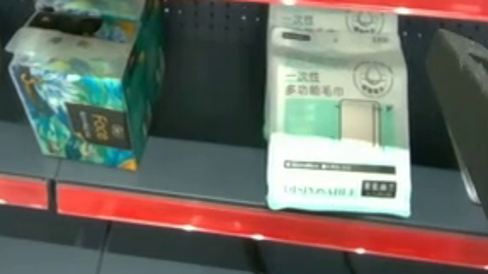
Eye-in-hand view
Prompt: Before the grasp: does the white pack at (337, 72) fit within a 7 centimeters grip aperture? True or false?
Response: false

